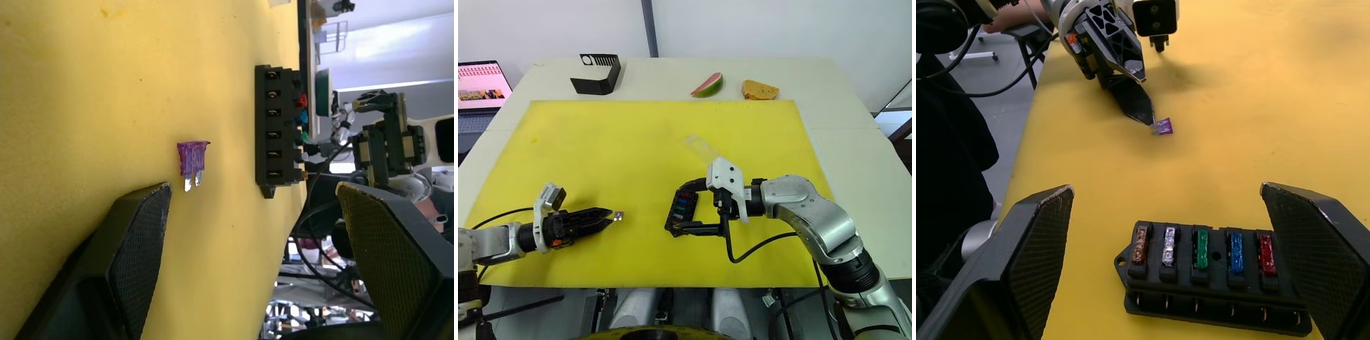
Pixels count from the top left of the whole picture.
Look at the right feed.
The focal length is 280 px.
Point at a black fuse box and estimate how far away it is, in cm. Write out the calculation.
Position in the image: (1214, 277)
Edges: (1209, 323), (1222, 227)
Apparent size = sqrt((1222 - 1209)^2 + (323 - 227)^2) = 97 px
Real size ≈ 5.1 cm
Distance = focal length * real size / apparent size = 280 * 5.1 / 97 = 14.7 cm
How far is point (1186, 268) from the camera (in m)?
0.146
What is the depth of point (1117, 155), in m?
0.240
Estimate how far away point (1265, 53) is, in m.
0.330
